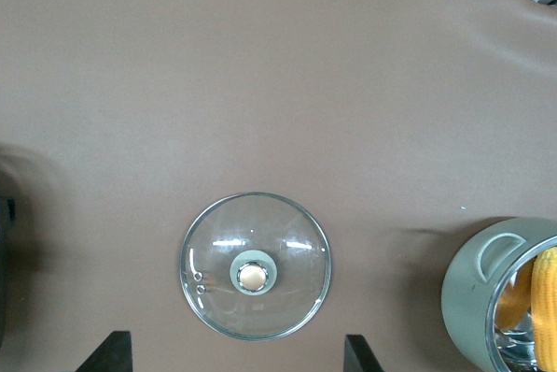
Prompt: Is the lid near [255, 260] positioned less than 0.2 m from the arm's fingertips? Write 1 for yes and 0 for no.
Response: 0

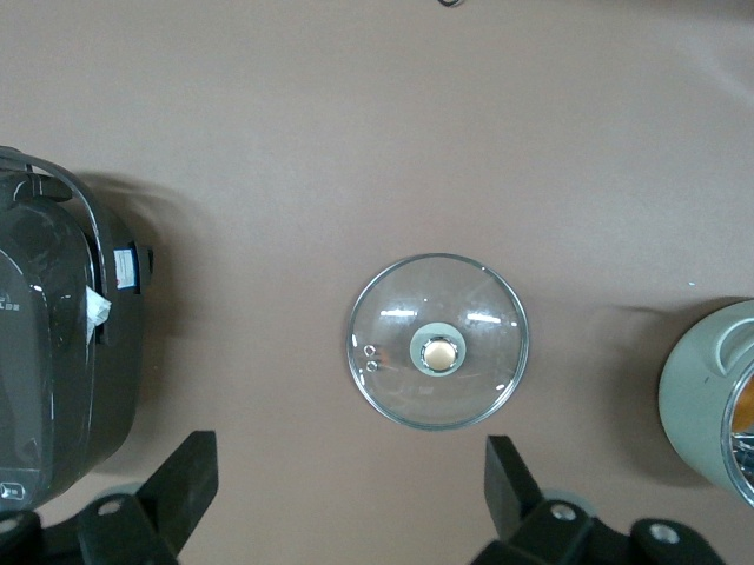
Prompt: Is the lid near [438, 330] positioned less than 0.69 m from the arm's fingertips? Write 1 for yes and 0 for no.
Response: 1

